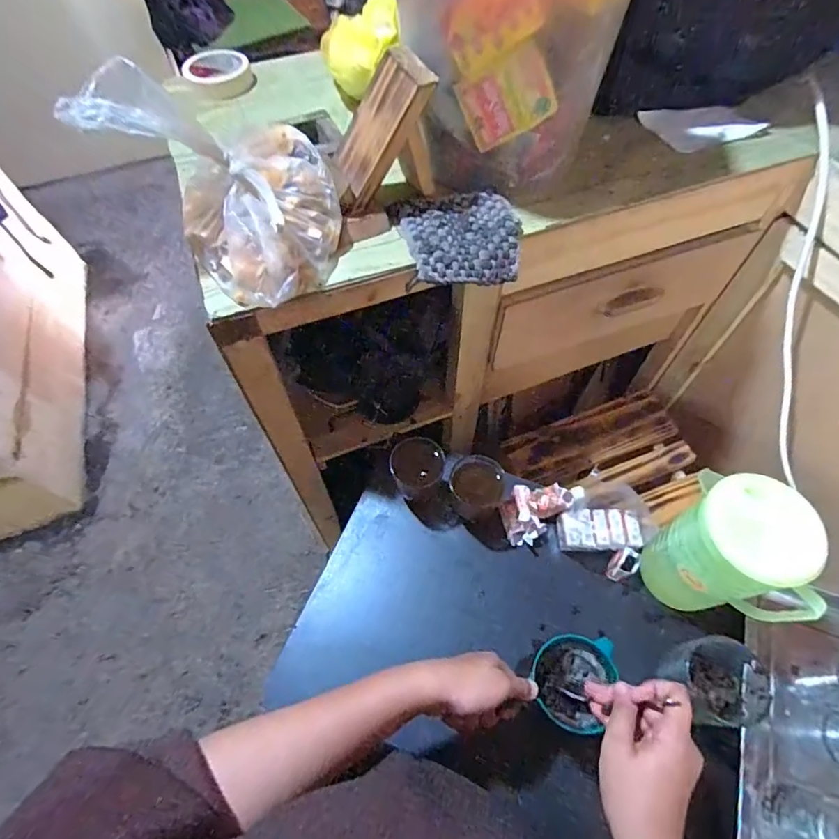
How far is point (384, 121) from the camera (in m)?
0.481
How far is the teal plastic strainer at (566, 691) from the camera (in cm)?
49.4
